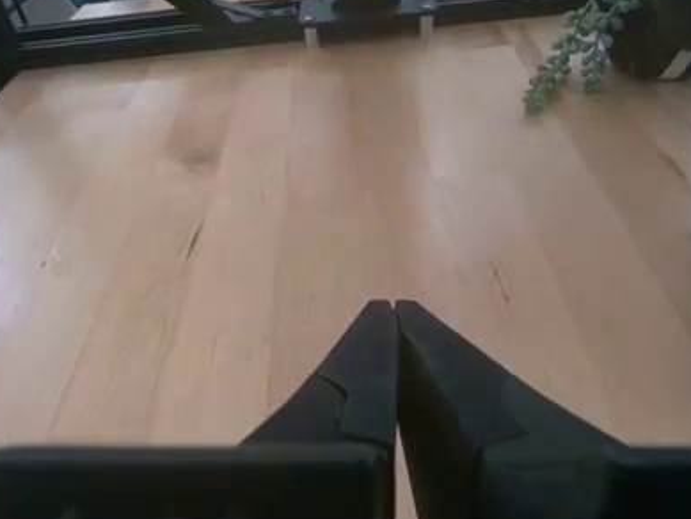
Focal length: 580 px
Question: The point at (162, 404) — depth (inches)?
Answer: Depth: 10.0 inches.

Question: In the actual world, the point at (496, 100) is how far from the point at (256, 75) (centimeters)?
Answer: Estimated: 20.6 centimeters.

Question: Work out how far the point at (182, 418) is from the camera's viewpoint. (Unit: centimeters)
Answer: The depth is 24.9 centimeters.

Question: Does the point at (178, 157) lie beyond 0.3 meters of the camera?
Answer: Yes.

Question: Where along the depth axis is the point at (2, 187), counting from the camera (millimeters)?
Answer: Roughly 400 millimeters.

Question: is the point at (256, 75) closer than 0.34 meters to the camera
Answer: No.

